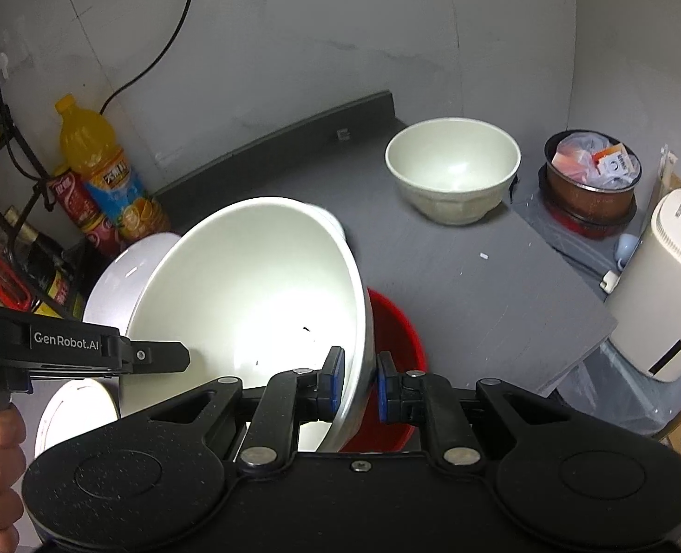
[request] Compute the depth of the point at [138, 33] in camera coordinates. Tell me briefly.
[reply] It's 32.5 centimeters away.
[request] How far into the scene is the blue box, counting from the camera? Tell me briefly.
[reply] I don't see the blue box anywhere in the frame.
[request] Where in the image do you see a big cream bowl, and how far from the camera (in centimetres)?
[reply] [254, 292], 19.3 centimeters
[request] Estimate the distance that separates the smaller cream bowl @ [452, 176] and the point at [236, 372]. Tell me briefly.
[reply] Looks like 34.2 centimeters.
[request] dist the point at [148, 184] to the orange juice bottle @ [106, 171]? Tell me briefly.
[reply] Looks like 12.2 centimeters.
